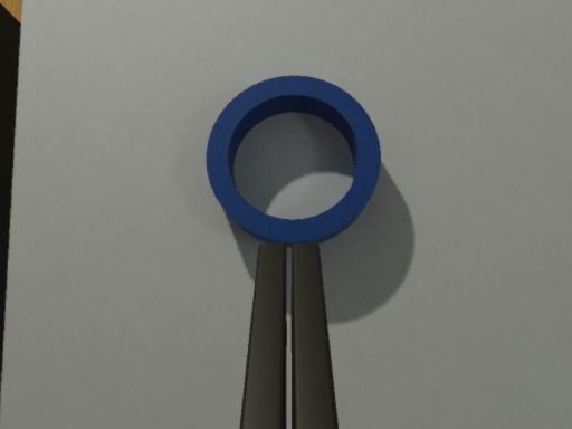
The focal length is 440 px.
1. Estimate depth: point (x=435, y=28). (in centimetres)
Roughly 29.7 centimetres.
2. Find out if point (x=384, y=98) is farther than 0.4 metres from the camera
No.
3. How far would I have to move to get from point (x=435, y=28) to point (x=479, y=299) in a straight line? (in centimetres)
Roughly 18.0 centimetres.
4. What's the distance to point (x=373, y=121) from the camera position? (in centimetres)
Roughly 28.5 centimetres.
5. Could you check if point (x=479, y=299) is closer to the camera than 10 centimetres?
No.
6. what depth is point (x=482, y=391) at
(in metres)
Roughly 0.249 metres.
